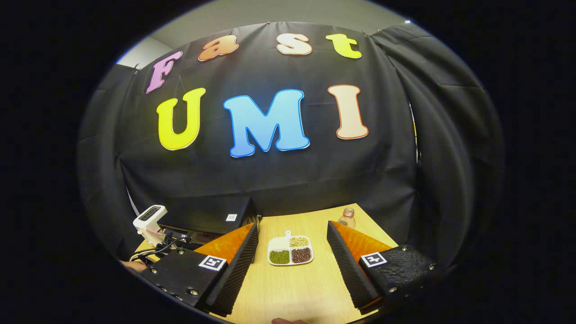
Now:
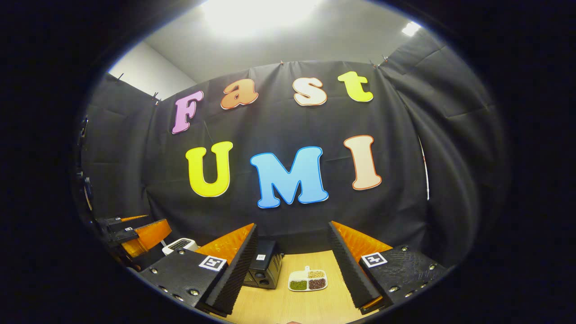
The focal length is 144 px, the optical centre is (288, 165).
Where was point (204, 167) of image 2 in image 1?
[173, 117]
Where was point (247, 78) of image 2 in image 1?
[229, 34]
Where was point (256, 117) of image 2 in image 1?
[234, 65]
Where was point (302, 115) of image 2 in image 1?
[284, 62]
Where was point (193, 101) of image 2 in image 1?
[171, 61]
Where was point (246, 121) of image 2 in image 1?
[223, 69]
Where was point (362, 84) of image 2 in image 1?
[351, 45]
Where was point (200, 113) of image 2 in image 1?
[176, 69]
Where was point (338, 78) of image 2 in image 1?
[326, 37]
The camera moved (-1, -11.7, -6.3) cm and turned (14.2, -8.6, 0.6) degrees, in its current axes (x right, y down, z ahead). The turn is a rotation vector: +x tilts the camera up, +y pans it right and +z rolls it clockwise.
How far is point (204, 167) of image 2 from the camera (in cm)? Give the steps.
Same point in image 1: (173, 117)
Lens distortion: too large to triangulate
Depth ≈ 67.0 cm
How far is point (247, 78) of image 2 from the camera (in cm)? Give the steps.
Same point in image 1: (229, 34)
Lens distortion: too large to triangulate
Depth ≈ 75.8 cm
